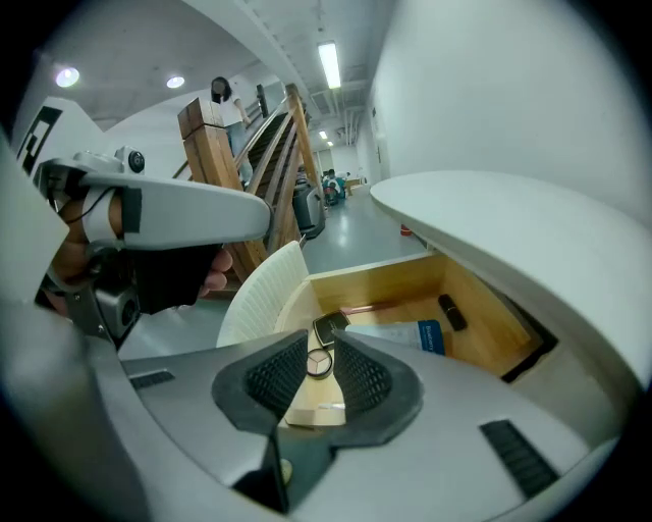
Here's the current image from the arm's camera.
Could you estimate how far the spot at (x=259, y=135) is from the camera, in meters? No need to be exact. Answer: Approximately 0.91 m.
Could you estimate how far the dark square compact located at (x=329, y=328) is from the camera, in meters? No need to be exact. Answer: Approximately 0.27 m.
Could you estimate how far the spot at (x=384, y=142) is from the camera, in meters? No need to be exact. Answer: Approximately 2.09 m.
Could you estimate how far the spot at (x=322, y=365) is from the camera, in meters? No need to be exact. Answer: Approximately 0.21 m.
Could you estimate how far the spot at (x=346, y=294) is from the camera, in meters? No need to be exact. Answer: Approximately 0.29 m.
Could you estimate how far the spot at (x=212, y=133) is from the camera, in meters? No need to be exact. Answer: Approximately 0.48 m.
